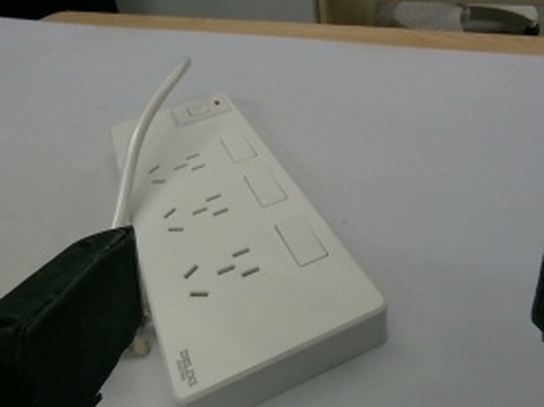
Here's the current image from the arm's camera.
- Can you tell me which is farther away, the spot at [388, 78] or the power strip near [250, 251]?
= spot at [388, 78]
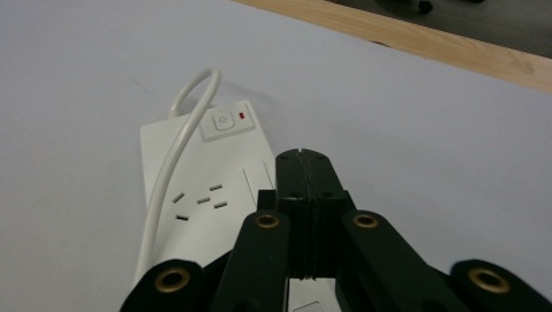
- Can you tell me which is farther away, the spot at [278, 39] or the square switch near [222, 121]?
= spot at [278, 39]
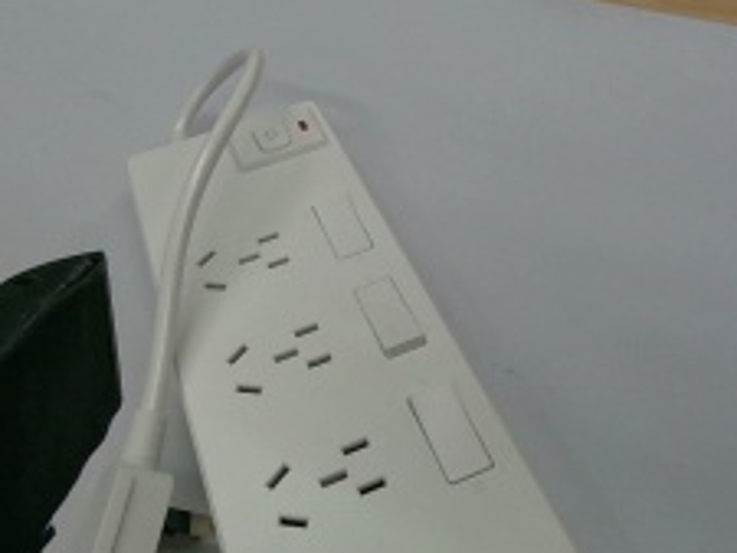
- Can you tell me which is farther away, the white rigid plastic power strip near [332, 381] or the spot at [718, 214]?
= spot at [718, 214]
